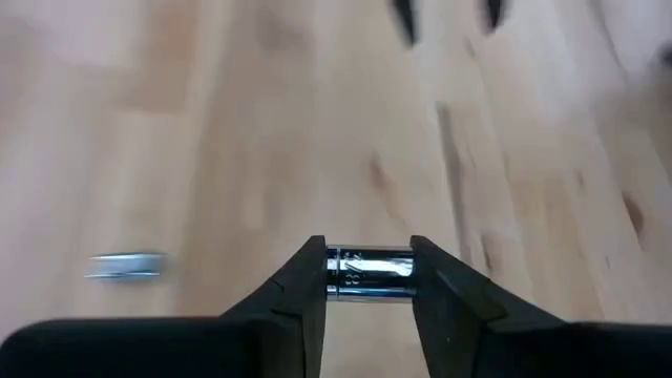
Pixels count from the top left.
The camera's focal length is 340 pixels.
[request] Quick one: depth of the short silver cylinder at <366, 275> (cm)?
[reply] 9.1
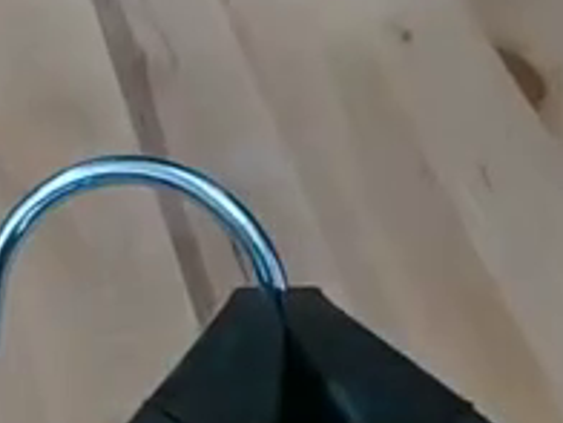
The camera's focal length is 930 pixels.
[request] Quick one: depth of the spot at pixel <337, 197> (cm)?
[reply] 28.9
